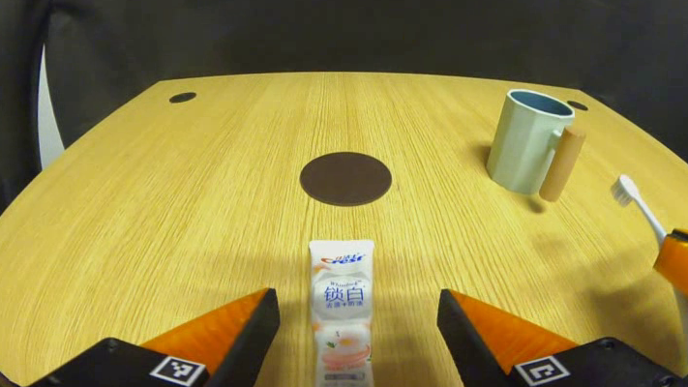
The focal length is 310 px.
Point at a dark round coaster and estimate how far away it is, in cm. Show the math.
Pixel: (346, 178)
Edge pixels: (299, 179), (392, 179)
Size in the image = 392 - 299 = 93 px
Actual size ≈ 10.3 cm
Distance from the camera = focal length * actual size / size in the image = 310 * 10.3 / 93 = 34.3 cm
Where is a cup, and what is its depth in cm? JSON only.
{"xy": [530, 139], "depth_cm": 27.2}
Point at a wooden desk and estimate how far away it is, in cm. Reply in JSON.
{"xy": [173, 223], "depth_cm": 26.7}
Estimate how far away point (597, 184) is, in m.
0.327
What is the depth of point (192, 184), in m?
0.325
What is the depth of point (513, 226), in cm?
27.2
